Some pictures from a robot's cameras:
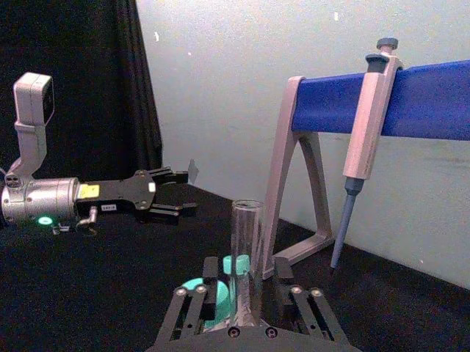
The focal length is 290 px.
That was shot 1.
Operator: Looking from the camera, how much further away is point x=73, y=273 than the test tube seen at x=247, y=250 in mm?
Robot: 298
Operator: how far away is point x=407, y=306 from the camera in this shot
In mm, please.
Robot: 336
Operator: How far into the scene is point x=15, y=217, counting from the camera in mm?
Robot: 333
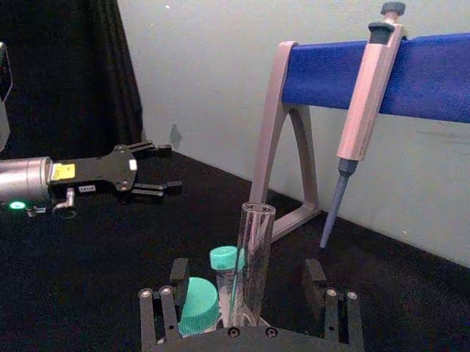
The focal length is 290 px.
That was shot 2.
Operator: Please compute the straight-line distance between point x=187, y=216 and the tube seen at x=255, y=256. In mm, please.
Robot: 384
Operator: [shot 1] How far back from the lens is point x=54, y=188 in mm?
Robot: 350
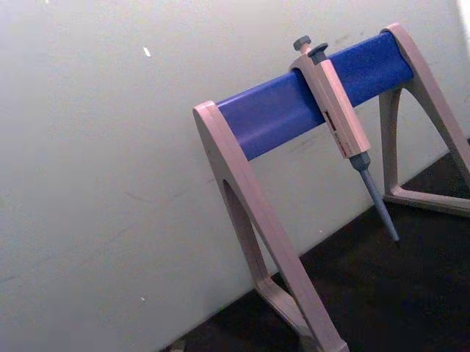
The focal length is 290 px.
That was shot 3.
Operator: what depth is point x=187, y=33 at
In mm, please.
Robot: 381
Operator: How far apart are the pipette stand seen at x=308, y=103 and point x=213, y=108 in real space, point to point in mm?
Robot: 103
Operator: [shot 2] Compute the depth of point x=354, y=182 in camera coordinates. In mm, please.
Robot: 449
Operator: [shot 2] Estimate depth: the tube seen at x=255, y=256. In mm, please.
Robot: 139
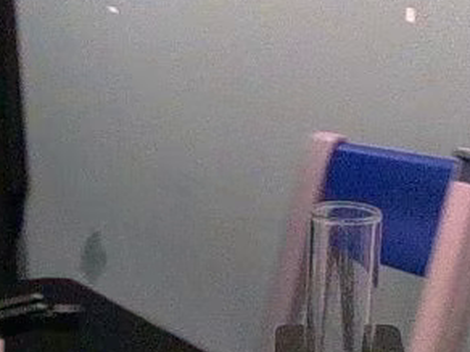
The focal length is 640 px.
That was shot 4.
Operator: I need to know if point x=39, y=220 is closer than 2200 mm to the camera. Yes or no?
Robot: Yes.
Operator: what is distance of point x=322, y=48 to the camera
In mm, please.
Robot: 550
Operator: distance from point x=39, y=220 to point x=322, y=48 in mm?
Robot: 615
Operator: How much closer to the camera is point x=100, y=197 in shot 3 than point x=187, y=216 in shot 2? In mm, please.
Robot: 129
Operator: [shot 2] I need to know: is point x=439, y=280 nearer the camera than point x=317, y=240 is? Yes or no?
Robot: Yes.
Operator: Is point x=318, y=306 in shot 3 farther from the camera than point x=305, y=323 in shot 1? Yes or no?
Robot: Yes.
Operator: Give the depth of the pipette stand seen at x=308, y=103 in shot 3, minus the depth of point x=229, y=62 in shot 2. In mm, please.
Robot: -279
